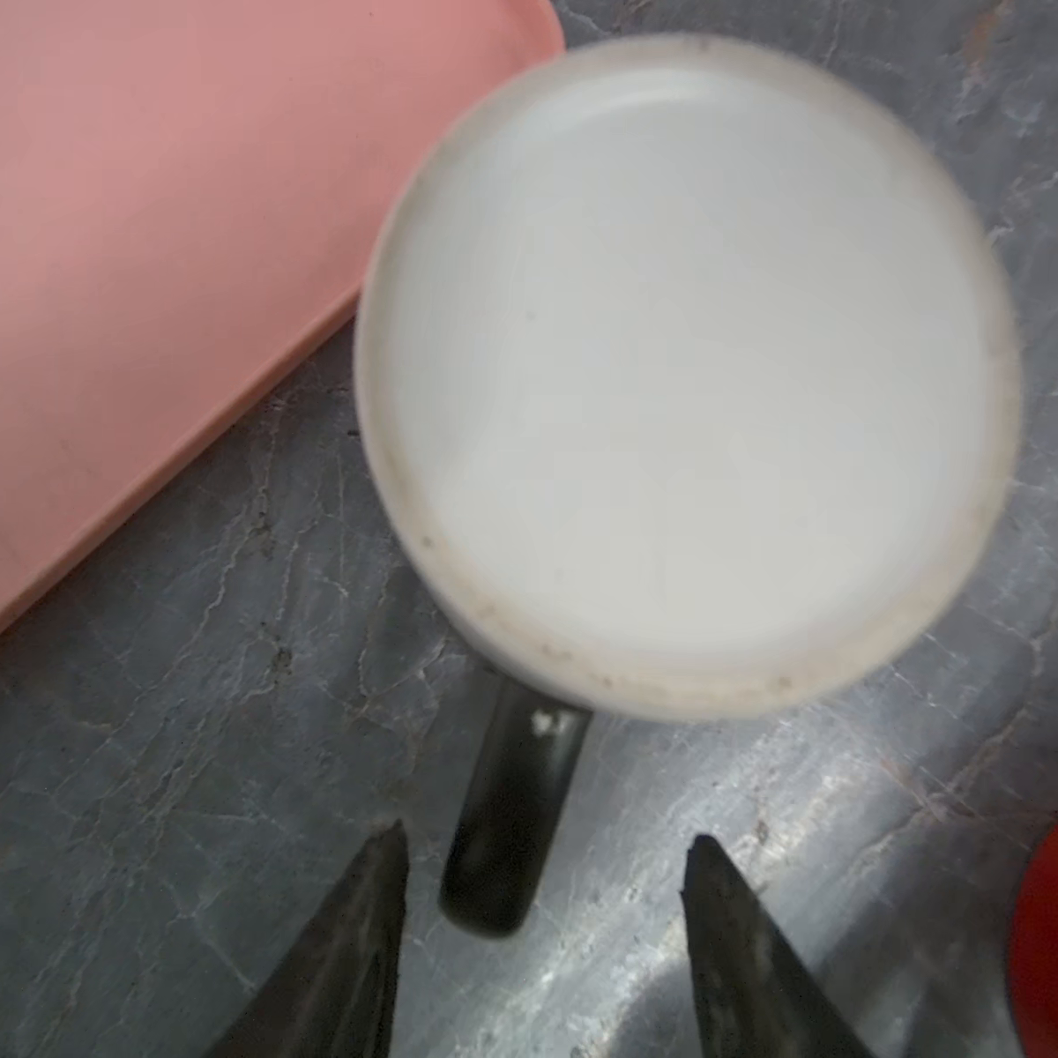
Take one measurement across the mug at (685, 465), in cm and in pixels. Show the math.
True span ≈ 6.5 cm
Edges: (388, 517), (1019, 408)
Span in the image = √((1019 − 388)² + (517 − 408)²) = 640 px
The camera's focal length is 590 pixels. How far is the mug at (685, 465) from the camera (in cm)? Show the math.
Distance from the camera = focal length × true span / span in the image = 590 × 6.5 / 640 = 6.0 cm
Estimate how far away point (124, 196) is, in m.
0.17
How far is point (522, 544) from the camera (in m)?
0.06
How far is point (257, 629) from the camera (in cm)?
15.2
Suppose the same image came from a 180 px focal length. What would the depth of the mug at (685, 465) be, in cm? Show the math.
Distance from the camera = focal length × true span / span in the image = 180 × 6.5 / 640 = 1.8 cm
